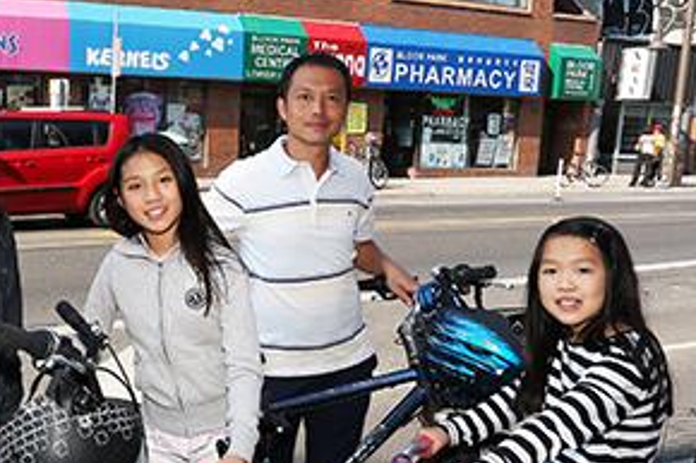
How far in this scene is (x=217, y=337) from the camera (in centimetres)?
280

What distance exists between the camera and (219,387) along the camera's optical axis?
9.20 feet

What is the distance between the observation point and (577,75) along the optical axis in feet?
102

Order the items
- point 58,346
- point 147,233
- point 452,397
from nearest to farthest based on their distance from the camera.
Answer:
point 58,346
point 147,233
point 452,397

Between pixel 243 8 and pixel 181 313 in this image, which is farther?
pixel 243 8

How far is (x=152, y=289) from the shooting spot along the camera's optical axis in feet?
9.05

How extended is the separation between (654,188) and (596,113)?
4429 millimetres

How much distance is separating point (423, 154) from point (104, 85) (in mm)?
10382

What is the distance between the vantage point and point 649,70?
32.6m

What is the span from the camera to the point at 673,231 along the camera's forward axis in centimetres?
1724

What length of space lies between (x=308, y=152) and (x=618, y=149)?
33380 mm

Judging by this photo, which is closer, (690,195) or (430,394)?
(430,394)

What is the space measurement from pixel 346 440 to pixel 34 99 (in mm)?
19672

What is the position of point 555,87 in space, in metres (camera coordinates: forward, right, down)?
(30.64, 6.16, -4.38)

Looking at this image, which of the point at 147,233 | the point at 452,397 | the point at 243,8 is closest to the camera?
the point at 147,233

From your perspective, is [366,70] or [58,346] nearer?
[58,346]

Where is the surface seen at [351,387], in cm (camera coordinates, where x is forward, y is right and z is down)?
(337, 0, 57)

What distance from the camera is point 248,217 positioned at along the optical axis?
11.2 ft

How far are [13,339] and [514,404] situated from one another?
1.44 metres

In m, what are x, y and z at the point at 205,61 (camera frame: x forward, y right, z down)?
(22.96, -3.61, -4.26)

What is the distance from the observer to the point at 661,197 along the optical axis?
85.5 feet

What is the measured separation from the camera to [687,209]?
867 inches

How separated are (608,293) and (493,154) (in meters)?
28.0
